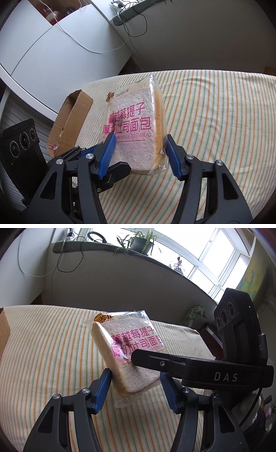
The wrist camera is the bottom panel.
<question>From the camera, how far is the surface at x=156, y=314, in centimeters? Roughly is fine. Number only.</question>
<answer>77</answer>
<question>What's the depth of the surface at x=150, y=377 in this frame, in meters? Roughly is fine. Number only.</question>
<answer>0.11</answer>
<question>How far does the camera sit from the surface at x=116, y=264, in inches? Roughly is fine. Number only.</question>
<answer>17</answer>
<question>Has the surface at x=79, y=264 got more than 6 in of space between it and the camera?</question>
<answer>Yes.</answer>
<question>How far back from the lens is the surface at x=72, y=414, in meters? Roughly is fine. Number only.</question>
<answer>0.10</answer>
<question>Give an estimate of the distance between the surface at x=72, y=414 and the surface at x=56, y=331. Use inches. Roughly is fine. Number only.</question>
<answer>6</answer>
